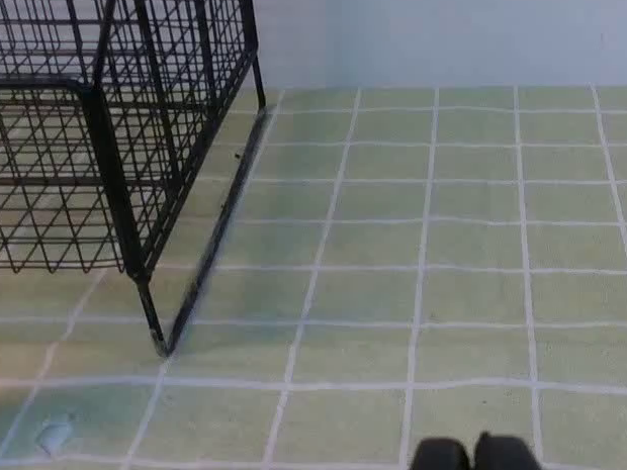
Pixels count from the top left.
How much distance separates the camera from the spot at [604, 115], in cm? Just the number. 52.8
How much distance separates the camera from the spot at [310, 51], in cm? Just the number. 57.7
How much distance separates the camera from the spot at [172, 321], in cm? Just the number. 39.8
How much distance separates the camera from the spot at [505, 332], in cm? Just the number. 37.3
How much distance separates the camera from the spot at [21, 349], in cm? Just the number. 39.7
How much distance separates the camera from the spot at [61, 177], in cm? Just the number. 50.1
